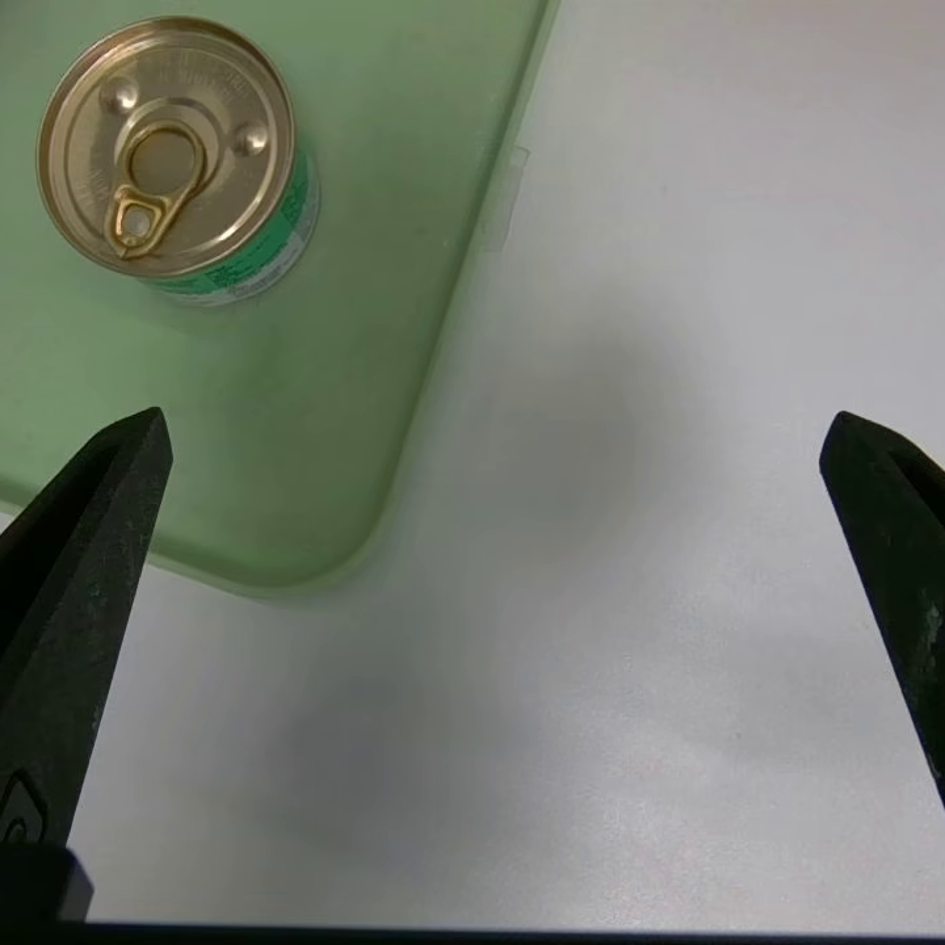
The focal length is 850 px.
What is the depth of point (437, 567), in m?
0.230
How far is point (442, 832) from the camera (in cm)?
22.4
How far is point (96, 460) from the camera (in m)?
0.105
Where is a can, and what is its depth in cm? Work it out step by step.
Location: (176, 166)
Opposite edges: (49, 212), (294, 122)
Apparent size = sqrt((294 - 49)**2 + (212 - 122)**2) = 261 px
True size ~ 6.4 cm
Depth = focal length * true size / apparent size = 850 * 6.4 / 261 = 20.8 cm
